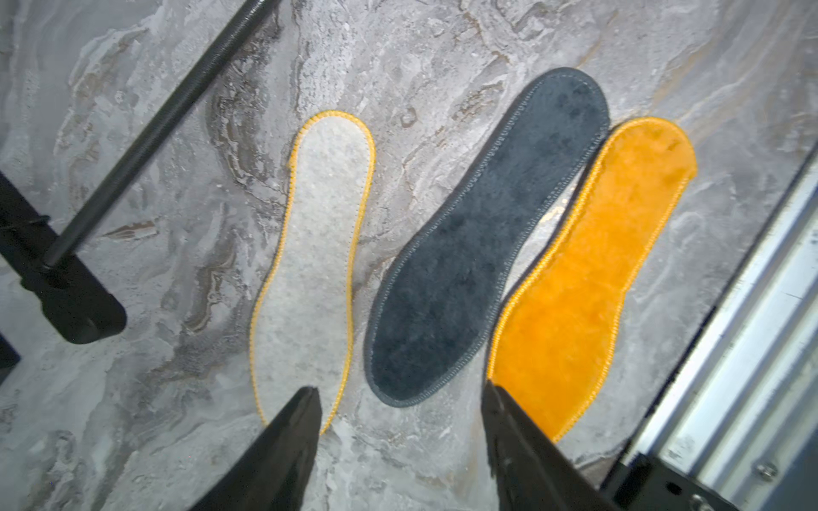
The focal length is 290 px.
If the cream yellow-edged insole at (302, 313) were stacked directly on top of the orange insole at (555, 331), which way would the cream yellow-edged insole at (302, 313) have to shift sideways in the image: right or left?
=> Right
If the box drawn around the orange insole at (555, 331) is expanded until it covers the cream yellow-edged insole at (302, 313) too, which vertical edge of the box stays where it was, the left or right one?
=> Right
